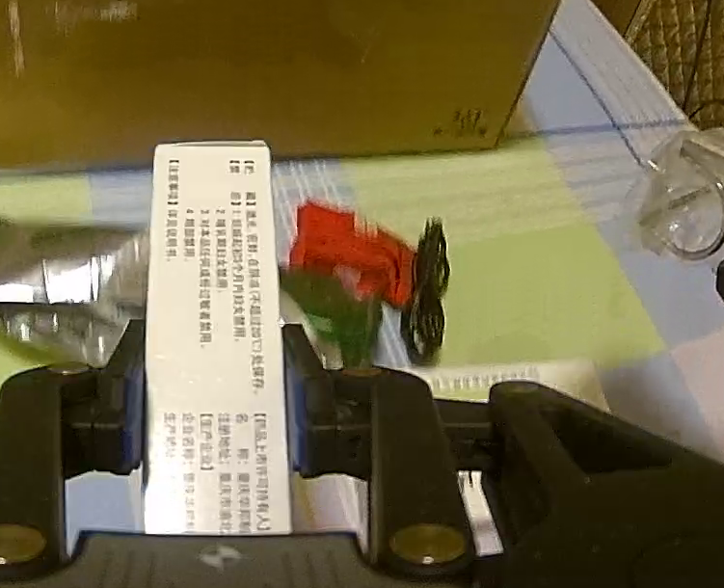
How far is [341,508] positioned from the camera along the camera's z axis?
0.295m

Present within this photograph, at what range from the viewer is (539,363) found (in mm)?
339

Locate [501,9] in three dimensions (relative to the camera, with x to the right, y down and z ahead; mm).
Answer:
(78, -145, 353)

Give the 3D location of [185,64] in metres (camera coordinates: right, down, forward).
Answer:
(-0.084, -0.111, 0.327)

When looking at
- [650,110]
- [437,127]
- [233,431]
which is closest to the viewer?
[233,431]

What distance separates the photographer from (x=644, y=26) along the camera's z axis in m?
1.012

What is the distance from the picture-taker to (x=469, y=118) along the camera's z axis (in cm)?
42.1

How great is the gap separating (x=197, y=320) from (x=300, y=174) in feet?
0.934

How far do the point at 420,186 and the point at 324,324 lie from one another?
143 millimetres

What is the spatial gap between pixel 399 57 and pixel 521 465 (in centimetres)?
31.3

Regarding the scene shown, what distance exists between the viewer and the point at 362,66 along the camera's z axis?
362mm

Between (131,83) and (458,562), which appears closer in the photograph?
(458,562)

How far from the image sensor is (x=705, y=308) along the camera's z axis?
42.0 centimetres

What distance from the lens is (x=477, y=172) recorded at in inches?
17.43

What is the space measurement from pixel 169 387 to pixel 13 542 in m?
0.067

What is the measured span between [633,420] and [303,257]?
0.641 feet

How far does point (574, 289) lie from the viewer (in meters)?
0.406

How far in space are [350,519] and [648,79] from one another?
452mm

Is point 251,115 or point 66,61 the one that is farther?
point 251,115

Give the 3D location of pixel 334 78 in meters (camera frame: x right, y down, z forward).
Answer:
(-0.013, -0.112, 0.363)

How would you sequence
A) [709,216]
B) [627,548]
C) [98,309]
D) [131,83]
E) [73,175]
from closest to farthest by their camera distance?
[627,548], [709,216], [98,309], [131,83], [73,175]

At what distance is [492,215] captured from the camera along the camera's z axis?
424 mm

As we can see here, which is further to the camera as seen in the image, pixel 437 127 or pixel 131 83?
pixel 437 127
